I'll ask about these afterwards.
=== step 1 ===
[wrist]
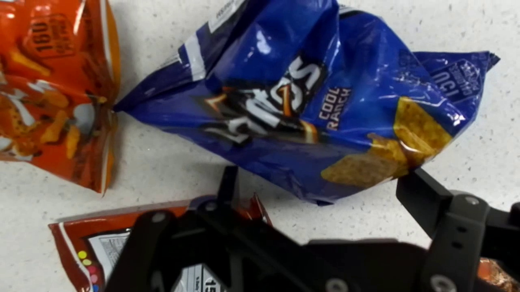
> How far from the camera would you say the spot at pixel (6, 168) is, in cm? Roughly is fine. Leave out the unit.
19
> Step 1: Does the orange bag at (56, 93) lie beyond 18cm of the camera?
nope
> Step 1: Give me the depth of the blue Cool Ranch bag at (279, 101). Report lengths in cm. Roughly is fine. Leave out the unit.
12
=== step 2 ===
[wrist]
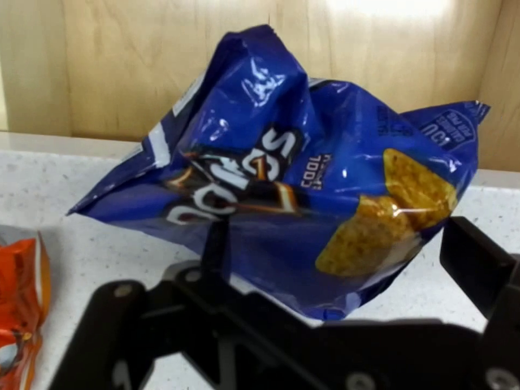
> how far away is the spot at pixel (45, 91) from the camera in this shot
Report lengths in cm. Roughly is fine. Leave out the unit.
29
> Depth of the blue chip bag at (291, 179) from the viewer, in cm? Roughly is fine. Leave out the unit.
13
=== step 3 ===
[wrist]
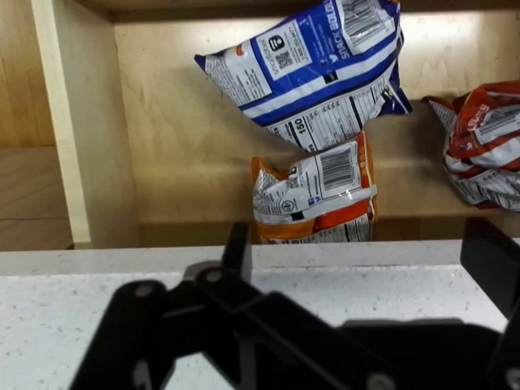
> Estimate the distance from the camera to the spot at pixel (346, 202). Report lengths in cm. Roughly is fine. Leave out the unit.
31
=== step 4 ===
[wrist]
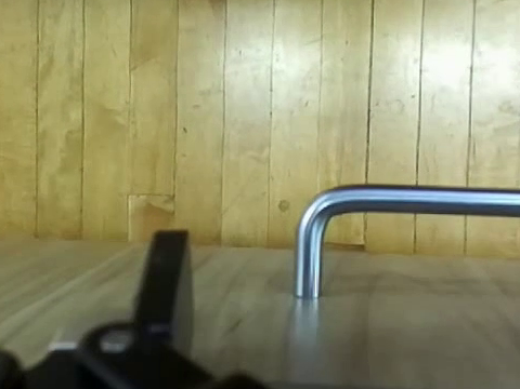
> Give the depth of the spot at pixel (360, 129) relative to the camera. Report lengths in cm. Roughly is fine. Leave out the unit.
94
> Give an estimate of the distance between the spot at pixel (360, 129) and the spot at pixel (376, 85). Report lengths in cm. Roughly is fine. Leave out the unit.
5
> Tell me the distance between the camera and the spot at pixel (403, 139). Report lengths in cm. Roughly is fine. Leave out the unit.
94
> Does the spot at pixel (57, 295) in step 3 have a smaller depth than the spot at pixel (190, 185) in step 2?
nope
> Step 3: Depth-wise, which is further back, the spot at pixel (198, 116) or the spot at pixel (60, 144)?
spot at pixel (198, 116)
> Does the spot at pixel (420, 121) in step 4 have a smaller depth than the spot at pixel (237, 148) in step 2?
nope
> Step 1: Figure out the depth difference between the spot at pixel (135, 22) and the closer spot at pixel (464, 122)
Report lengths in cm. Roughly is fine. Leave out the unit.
5
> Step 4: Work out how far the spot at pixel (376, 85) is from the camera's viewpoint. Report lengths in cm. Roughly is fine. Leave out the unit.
93
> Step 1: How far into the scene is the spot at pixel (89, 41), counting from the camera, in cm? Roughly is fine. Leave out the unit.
13
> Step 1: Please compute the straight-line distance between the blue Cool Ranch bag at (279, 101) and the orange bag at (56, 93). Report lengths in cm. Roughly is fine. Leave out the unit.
10
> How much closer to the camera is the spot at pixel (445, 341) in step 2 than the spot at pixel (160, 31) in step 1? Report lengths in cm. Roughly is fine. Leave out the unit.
7
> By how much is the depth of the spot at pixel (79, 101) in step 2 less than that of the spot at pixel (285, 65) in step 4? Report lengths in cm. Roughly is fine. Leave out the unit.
61
